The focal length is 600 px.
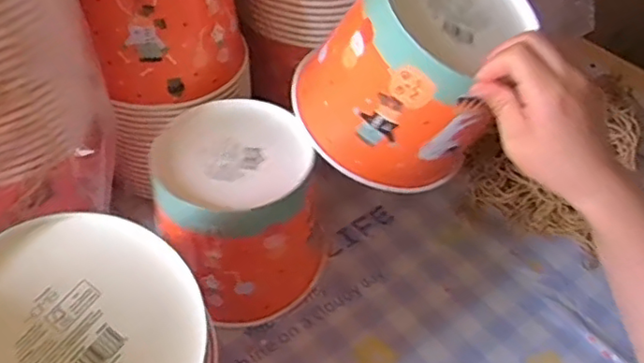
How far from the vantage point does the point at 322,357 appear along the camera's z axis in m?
0.52

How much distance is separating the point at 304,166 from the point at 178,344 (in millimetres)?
209

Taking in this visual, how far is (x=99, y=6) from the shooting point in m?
0.47

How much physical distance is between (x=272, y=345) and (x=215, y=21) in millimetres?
286

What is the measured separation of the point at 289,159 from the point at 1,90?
0.705 feet

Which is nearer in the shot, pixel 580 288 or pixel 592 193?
pixel 592 193

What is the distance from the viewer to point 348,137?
472 millimetres

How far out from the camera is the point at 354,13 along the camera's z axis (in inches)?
17.57

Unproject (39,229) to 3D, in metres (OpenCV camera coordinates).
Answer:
(-0.150, 0.026, 0.318)

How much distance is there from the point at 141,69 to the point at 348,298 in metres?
0.28

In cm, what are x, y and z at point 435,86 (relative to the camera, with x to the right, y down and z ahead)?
(7.8, -6.5, 40.9)

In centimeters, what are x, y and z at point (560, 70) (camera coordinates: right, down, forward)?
(14.8, -6.9, 36.9)

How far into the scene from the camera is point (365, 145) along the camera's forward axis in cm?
46.9

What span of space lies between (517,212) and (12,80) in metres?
0.47

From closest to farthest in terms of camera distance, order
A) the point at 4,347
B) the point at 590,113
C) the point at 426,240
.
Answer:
1. the point at 4,347
2. the point at 590,113
3. the point at 426,240

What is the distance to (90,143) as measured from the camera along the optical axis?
1.539 feet

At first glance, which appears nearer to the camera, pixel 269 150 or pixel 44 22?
pixel 44 22

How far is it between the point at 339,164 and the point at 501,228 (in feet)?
0.73

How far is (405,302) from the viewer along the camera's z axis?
1.841 ft

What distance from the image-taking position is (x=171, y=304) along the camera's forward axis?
32.0cm

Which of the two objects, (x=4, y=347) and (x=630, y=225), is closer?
(x=4, y=347)

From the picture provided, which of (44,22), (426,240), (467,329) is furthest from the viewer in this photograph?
(426,240)

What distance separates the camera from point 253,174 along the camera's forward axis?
0.49 m
